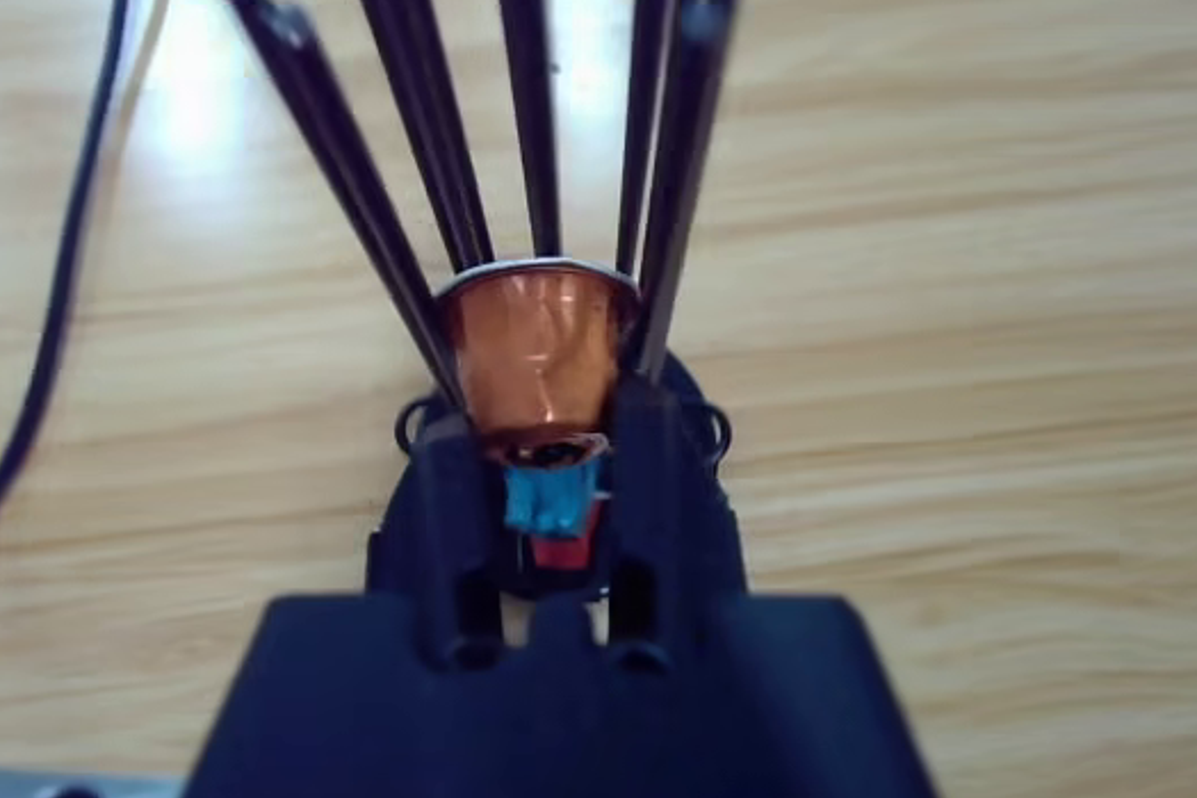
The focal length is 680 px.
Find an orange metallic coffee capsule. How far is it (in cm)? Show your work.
Location: (539, 324)
Opposite edges: (533, 261), (550, 445)
Span in pixels = √((550 - 533)² + (445 - 261)²) = 185 px
Real span ≈ 3.0 cm
Depth = focal length × real span / span in pixels = 680 × 3.0 / 185 = 11.0 cm
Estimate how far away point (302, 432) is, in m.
0.261
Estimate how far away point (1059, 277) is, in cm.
27.4
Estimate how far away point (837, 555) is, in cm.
24.3
